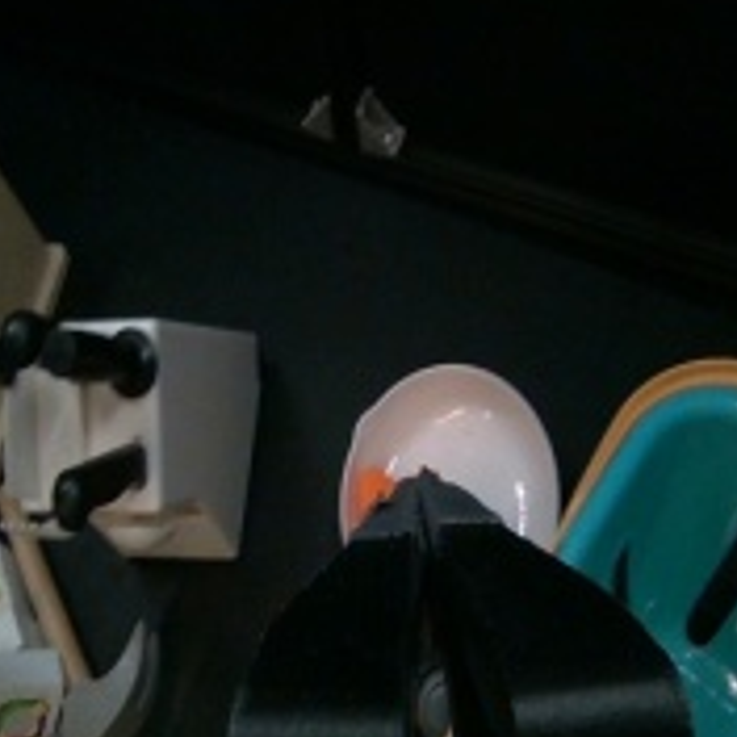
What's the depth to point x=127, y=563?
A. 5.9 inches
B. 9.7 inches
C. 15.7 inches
C

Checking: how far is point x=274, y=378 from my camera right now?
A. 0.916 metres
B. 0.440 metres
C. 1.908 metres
B

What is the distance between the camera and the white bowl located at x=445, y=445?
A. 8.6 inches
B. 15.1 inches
B

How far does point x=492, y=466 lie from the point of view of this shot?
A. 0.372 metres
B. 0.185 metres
A

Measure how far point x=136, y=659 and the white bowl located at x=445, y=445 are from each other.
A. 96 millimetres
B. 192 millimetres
B

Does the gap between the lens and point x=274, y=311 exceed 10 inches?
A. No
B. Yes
B

